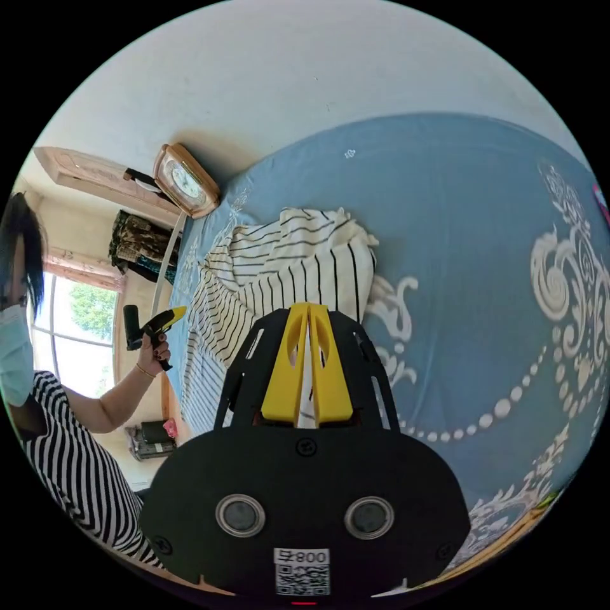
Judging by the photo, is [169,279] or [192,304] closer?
[192,304]

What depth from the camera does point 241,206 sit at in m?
0.546

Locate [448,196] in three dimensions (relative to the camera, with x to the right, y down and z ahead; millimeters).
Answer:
(210, -169, 180)

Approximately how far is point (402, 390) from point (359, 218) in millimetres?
269

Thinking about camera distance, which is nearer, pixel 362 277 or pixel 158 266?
pixel 362 277

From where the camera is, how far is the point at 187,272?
829 mm

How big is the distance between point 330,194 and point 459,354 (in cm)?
35.1

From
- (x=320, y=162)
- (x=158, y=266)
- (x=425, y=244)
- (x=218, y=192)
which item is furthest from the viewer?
(x=158, y=266)

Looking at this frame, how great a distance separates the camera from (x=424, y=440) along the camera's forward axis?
0.161 metres

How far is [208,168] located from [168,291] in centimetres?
308.9

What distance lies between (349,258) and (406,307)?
10.4cm

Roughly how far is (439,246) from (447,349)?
13.4 centimetres

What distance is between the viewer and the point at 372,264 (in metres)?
0.233

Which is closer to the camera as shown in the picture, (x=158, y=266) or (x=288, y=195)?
(x=288, y=195)

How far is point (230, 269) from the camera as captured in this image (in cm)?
48.6

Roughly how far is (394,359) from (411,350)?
0.026m

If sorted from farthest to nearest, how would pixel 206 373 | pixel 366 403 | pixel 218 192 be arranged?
pixel 218 192, pixel 206 373, pixel 366 403

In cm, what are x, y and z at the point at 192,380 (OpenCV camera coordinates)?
(-44.1, 26.7, 57.6)

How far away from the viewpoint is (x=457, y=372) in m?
0.160

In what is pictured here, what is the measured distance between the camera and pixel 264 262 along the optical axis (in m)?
0.383

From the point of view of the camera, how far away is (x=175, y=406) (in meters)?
2.756

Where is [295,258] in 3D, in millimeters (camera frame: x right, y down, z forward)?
(-22, -96, 322)

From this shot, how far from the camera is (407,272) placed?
21.6cm
